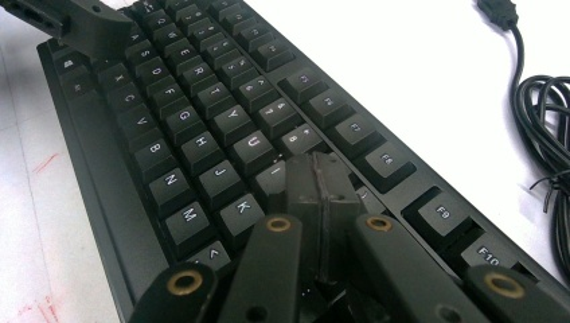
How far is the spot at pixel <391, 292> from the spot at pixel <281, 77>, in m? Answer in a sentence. As the crow flies, the spot at pixel <391, 292> to the spot at pixel <281, 77> is 0.122 metres.
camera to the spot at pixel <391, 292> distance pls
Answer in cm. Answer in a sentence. The z-distance from the camera to the spot at pixel <391, 292> is 5.1 centimetres.
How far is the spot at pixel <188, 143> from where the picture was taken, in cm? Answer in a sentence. The camera is separated from the spot at pixel <188, 143> by 13.0 centimetres.
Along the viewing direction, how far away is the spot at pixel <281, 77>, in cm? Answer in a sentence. The spot at pixel <281, 77> appears at a camera distance of 15.2 centimetres.
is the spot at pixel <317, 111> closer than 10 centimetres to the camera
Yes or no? No.
